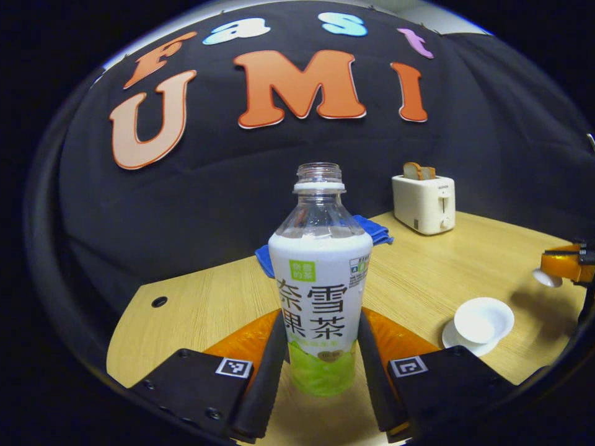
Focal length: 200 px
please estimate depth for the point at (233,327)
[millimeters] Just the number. 270
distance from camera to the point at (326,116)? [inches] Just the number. 18.0
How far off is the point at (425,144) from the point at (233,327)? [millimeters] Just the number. 787
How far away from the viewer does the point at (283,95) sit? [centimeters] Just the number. 40.6
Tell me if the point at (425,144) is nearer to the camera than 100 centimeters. yes
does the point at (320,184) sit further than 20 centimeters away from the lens no
